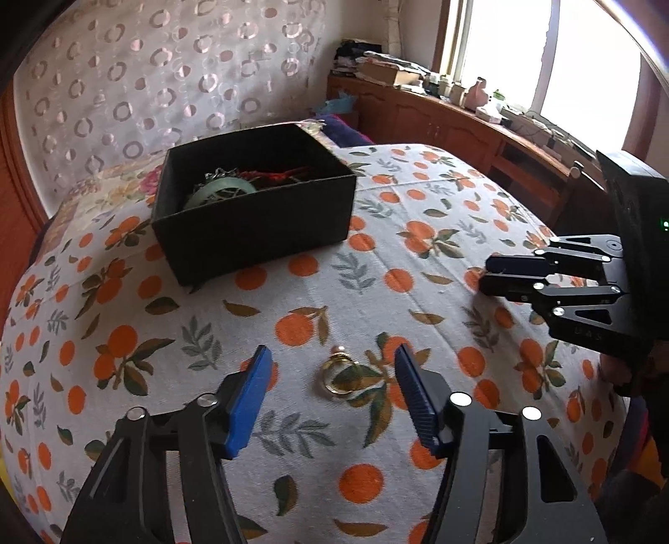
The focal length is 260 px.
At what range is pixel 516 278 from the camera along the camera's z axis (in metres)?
0.15

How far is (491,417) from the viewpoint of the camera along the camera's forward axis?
6.3cm

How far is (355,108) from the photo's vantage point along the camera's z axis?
5.054ft

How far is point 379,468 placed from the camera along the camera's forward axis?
0.10m

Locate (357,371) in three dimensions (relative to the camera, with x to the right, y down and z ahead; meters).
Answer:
(0.012, 0.046, 0.131)

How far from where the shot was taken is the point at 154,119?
116.9cm

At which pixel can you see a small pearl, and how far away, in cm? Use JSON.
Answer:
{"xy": [338, 350], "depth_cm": 13.8}

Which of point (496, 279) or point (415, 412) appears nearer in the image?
point (415, 412)

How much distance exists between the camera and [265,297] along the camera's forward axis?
0.16m

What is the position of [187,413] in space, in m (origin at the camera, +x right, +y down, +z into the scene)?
(-0.045, 0.039, 0.062)

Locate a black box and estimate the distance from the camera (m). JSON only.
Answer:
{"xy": [251, 209], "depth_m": 0.134}

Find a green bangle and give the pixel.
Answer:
(217, 187)

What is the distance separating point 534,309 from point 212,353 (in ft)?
0.68

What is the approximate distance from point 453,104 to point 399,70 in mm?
398

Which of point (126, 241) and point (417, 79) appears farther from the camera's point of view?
point (417, 79)

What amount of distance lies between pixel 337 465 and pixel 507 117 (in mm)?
1756

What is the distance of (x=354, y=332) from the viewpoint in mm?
146

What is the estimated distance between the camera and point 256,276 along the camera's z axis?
165mm

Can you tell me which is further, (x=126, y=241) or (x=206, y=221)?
(x=126, y=241)

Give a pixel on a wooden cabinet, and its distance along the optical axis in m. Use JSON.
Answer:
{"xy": [452, 121], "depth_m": 1.048}

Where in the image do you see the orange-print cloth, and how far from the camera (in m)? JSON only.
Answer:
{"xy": [376, 259], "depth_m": 0.185}

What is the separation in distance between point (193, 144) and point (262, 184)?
8.5cm
